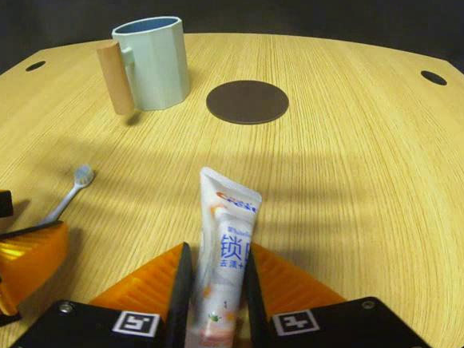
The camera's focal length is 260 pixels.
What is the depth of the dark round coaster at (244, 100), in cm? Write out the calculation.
True size ≈ 8.5 cm
Edges: (207, 102), (288, 102)
Size in the image = 288 - 207 = 81 px
Depth = focal length × true size / size in the image = 260 × 8.5 / 81 = 27.3 cm
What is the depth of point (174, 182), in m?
0.189
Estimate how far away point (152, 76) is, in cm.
23.4
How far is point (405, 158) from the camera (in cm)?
18.3
